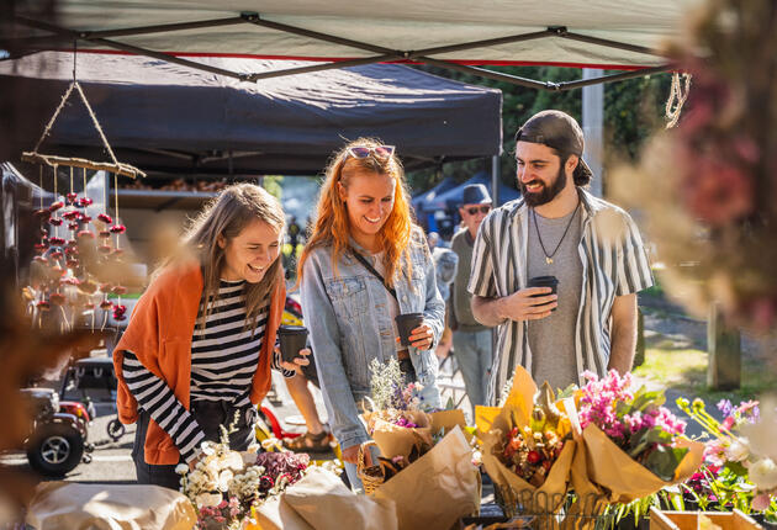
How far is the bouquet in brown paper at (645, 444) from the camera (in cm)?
148.8
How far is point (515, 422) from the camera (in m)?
1.550
